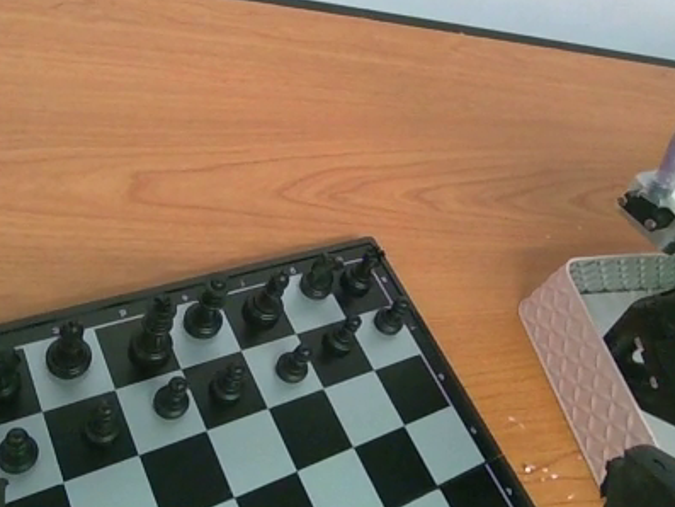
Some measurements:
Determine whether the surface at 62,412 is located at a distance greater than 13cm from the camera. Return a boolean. True
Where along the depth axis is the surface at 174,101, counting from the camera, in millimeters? 426mm.
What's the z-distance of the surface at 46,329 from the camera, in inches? 11.6in.
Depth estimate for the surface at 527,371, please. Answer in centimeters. 40.4cm.
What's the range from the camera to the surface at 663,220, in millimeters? 346mm.
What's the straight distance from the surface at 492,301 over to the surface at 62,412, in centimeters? 26.5cm.
